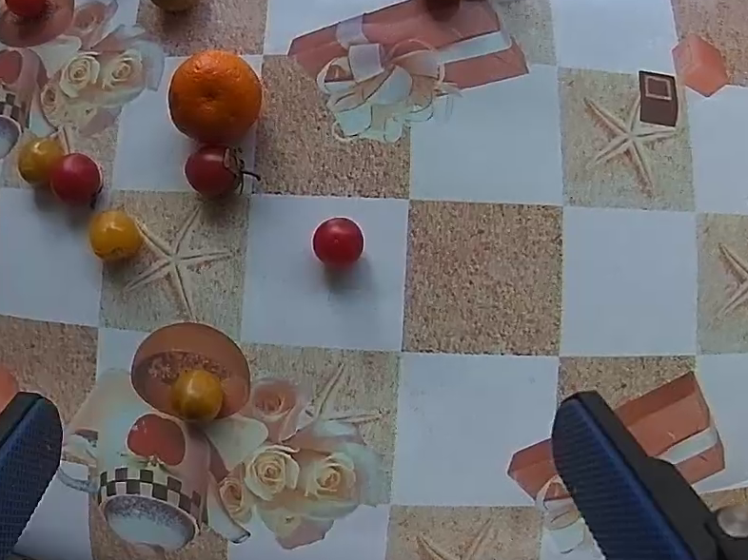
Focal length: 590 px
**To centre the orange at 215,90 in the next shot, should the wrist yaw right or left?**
Left

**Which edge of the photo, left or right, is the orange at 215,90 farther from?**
Right

